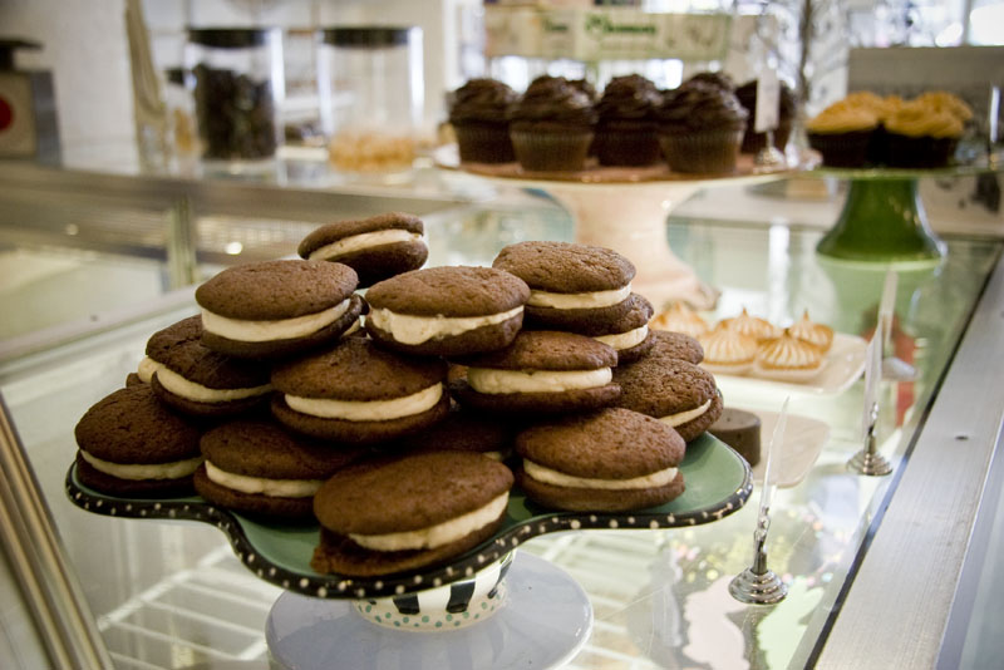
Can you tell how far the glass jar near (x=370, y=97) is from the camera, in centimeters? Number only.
188.4

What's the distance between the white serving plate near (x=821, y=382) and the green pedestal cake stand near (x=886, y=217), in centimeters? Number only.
40.2

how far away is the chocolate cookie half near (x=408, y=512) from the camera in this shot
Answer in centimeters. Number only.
65.8

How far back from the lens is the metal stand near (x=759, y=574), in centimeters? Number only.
78.4

